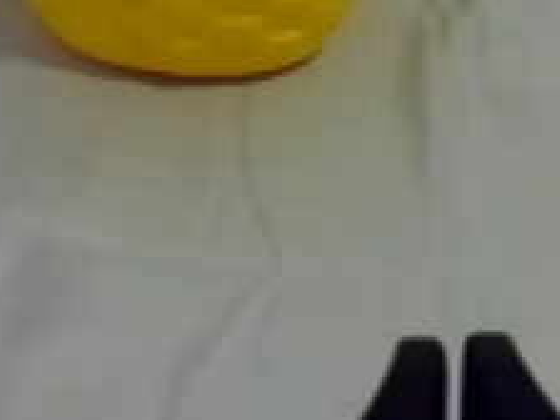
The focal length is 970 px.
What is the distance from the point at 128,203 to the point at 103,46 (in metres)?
0.080

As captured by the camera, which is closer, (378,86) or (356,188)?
(356,188)

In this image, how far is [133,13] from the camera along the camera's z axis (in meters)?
0.399

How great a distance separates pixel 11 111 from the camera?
418 millimetres

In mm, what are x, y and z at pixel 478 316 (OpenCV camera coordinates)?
(74, 40, 356)

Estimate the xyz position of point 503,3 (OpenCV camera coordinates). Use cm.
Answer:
(12.0, -11.3, 50.8)

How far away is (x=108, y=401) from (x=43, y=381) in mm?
25

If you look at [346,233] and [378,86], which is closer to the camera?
[346,233]

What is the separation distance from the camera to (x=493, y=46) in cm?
48.0

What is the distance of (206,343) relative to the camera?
340 millimetres

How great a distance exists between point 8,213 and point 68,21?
3.76 inches

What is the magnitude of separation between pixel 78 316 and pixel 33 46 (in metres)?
0.162

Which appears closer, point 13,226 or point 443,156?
point 13,226

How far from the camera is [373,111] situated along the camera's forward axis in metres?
0.436

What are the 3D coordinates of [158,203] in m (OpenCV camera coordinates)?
(-0.048, -0.002, 0.386)

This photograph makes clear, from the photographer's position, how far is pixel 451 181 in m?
0.407

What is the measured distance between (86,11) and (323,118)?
0.115m

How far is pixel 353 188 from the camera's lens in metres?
0.400

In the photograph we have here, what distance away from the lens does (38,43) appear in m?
0.451

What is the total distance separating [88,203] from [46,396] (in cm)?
9.1

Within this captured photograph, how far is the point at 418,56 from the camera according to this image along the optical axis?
0.467 metres
